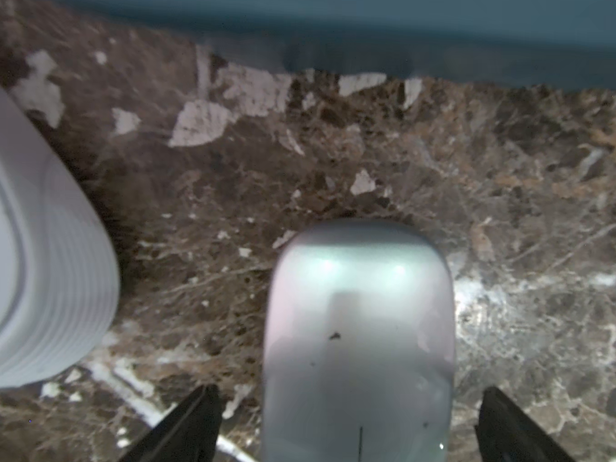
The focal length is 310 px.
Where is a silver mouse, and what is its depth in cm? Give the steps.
Location: (358, 367)
Edges: (264, 360), (454, 364)
Apparent size = √((454 - 264)² + (364 - 360)²) = 190 px
Actual size ≈ 5.2 cm
Depth = focal length · actual size / apparent size = 310 · 5.2 / 190 = 8.5 cm
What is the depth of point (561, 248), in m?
0.103
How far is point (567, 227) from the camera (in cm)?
10.2
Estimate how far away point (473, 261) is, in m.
0.103
